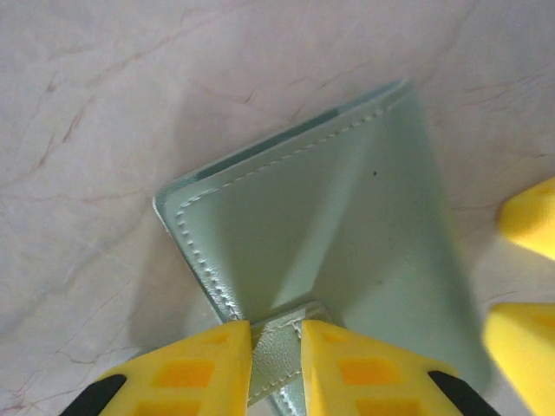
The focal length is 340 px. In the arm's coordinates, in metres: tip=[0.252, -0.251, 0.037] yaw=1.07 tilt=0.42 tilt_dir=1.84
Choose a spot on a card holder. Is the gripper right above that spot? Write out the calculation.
Card holder: pixel (347, 234)
Spot straight below the gripper: (270, 329)
Offset right in the picture ≈ 0.024 m
Offset up in the picture ≈ 0.025 m
Picture right, in the arm's axes = (cos(yaw), sin(yaw)) = (cos(1.07), sin(1.07)) = (0.480, 0.877)
Picture up, in the arm's axes = (-sin(yaw), cos(yaw)) = (-0.877, 0.480)
Move = offset right · picture right + offset up · picture up = 0.024 · (0.480, 0.877) + 0.025 · (-0.877, 0.480) = (-0.010, 0.033) m
Target = tip + move = (0.252, -0.251) + (-0.010, 0.033) = (0.242, -0.218) m
Distance to move = √((-0.010)² + 0.033²) = 0.034 m
Lined up (within 0.02 m)? 0.034 ≥ 0.02, so no
